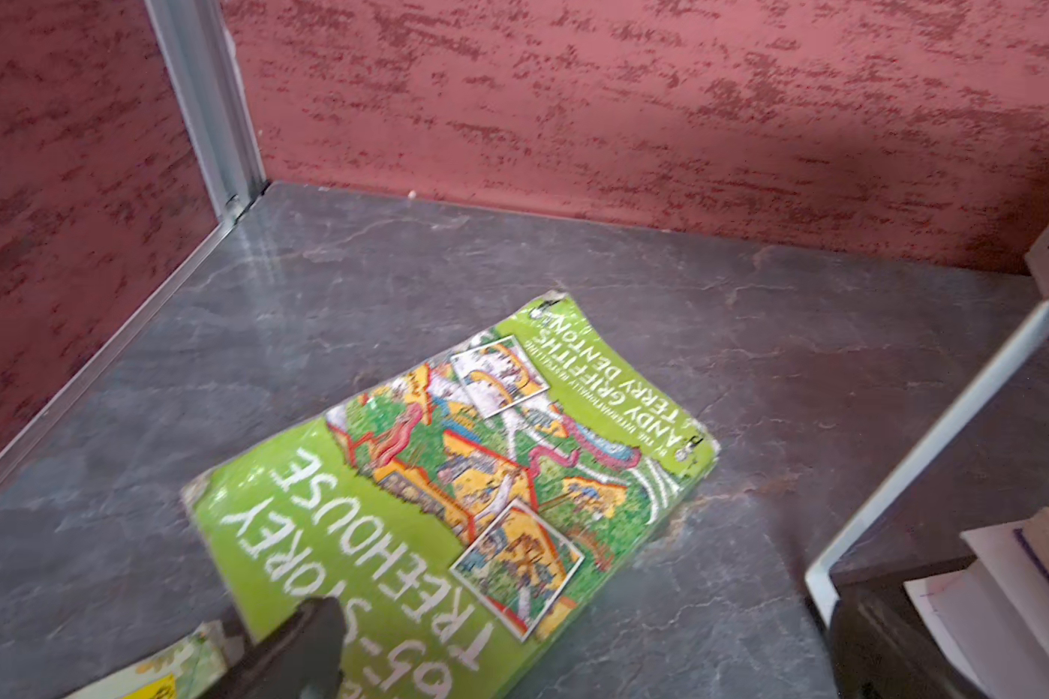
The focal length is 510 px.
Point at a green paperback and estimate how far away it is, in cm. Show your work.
Position in the image: (455, 506)
Edge pixels: (397, 376), (542, 652)
Span in the image = sqrt((542 - 397)^2 + (652 - 376)^2) = 312 px
Real span: about 12.8 cm
Distance = focal length * real span / span in the image = 510 * 12.8 / 312 = 20.9 cm
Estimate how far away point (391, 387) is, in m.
0.235
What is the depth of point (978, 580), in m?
0.210
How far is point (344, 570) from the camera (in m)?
0.187
